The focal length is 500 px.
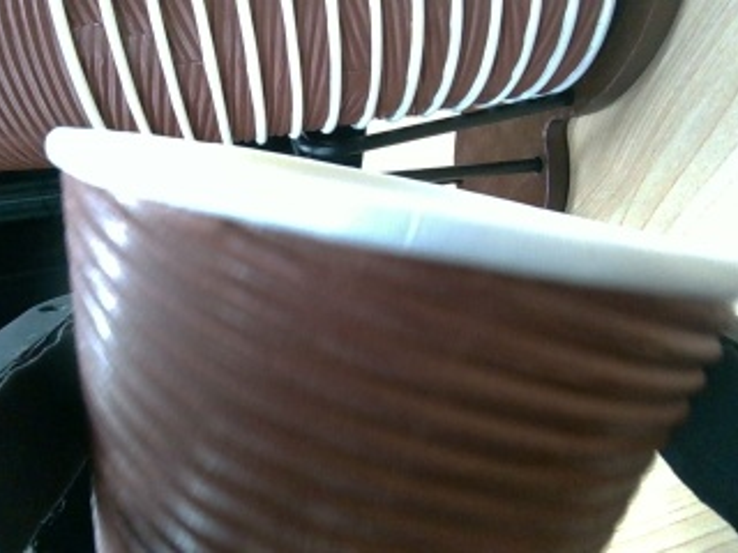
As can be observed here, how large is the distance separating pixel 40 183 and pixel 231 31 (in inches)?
56.58

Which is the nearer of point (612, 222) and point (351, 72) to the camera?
point (351, 72)

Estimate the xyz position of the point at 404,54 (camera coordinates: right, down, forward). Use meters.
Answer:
(0.012, -0.077, 0.175)

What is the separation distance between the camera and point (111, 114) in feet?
0.53

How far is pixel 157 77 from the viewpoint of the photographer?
0.512 ft

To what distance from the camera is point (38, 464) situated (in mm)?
61

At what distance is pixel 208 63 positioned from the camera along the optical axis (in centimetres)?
15.7

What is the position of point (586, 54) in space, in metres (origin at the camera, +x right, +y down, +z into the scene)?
(0.082, -0.084, 0.198)

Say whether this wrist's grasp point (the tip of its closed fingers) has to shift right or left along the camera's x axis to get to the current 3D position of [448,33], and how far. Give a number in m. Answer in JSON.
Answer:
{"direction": "right", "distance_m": 0.029}

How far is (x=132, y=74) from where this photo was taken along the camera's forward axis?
0.503ft

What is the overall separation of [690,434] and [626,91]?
0.564 feet

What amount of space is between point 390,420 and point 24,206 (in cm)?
155.0

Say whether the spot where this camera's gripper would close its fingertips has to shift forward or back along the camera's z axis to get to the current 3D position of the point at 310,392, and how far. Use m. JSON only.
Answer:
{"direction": "back", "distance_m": 0.065}

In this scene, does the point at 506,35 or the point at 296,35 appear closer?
the point at 296,35

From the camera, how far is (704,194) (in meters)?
0.18

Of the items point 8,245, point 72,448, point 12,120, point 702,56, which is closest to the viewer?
point 72,448

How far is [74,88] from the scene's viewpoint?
15.1 centimetres

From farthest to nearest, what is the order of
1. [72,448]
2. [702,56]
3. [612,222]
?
1. [612,222]
2. [702,56]
3. [72,448]

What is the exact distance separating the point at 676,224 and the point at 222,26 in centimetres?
17.6

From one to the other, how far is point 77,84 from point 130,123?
0.02m

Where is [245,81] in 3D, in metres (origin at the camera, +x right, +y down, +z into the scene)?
(-0.042, -0.066, 0.165)

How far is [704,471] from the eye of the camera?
3.01 inches

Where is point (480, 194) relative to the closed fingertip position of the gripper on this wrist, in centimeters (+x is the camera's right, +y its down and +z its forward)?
(6.9, -5.7, 20.2)

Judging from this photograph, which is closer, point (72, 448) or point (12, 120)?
point (72, 448)

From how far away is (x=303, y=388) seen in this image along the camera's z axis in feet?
0.15

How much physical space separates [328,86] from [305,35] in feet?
0.06

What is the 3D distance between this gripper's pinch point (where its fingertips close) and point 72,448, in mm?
63
